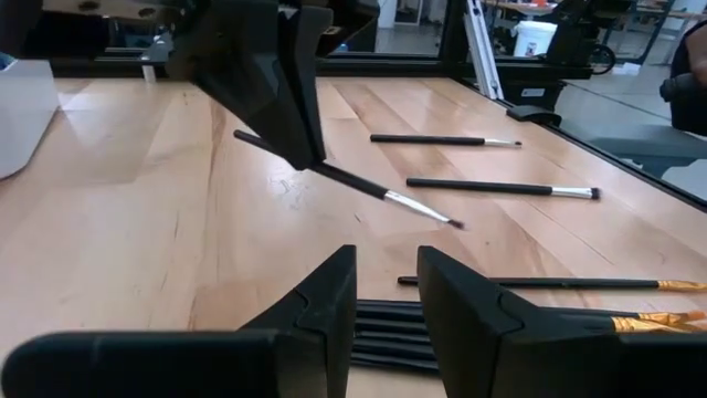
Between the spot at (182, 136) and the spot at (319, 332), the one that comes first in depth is the spot at (319, 332).
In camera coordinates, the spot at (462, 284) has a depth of 7.7 centimeters.
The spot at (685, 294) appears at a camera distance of 18.0 centimeters.
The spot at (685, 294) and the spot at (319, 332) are 21.3 centimeters apart.
